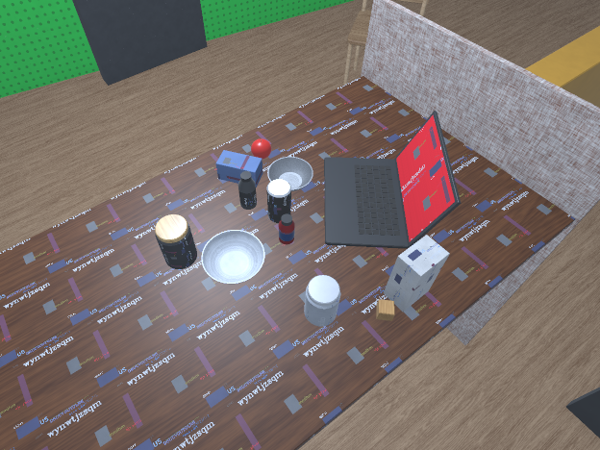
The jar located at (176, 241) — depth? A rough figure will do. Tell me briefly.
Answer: Looks like 101 cm.
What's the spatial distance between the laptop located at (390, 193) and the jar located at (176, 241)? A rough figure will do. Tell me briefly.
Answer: I'd say 64 cm.
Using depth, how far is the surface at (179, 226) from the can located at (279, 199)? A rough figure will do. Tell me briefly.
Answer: I'd say 27 cm.
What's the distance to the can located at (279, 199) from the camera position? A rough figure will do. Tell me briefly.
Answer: That's 112 cm.
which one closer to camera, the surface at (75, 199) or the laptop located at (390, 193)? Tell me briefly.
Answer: Closer: the laptop located at (390, 193)
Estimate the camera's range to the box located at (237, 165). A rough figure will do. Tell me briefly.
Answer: About 125 cm from the camera.
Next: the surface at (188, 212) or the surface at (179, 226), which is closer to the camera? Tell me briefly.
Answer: The surface at (179, 226) is closest.
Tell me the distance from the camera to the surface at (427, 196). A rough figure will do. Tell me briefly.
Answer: 114 cm.
